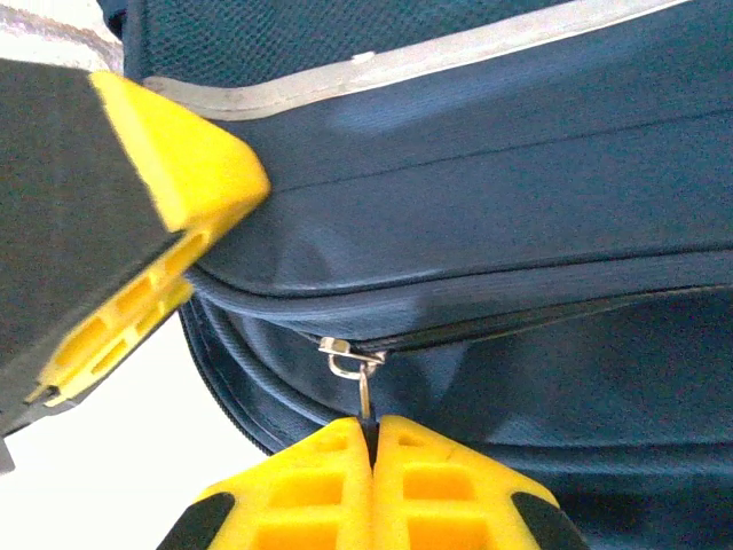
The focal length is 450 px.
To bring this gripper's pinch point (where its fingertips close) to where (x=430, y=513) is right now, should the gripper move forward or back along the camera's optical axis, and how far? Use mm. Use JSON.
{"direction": "back", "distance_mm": 35}

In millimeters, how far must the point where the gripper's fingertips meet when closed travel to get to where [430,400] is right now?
21

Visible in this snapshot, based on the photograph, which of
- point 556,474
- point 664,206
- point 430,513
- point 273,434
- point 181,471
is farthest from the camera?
point 181,471

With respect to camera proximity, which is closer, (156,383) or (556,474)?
(556,474)

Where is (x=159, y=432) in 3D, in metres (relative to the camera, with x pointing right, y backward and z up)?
(-0.106, -0.225, -0.080)

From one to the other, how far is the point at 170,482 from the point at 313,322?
18.0cm

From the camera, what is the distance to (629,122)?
8.4 cm

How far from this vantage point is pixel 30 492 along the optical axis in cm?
23.9

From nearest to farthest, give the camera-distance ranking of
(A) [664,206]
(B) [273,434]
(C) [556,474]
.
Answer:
(A) [664,206] < (C) [556,474] < (B) [273,434]

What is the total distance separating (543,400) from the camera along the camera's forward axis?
0.329ft

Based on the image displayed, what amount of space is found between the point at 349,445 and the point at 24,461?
25.5 cm

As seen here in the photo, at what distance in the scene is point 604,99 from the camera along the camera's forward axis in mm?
86

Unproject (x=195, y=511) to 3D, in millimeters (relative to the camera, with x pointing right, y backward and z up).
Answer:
(-24, -60, -32)

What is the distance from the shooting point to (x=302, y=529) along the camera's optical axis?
5.9 centimetres

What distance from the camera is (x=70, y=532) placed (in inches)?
9.13

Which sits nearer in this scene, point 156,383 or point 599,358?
point 599,358

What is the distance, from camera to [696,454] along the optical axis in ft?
0.30

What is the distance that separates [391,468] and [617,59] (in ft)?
0.28

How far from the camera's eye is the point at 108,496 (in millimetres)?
229

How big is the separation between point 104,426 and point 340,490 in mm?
214

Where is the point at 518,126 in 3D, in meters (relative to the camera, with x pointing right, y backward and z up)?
(0.030, -0.090, 0.030)

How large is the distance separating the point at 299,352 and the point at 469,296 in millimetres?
48

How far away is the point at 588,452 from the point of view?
0.321 ft

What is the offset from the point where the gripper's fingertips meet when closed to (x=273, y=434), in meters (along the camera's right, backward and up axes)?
(-0.029, -0.038, -0.012)

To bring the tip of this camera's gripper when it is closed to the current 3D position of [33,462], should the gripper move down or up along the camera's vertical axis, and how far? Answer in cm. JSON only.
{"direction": "down", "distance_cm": 6.6}

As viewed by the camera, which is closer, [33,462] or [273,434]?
[273,434]

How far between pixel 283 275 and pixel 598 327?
0.07 m
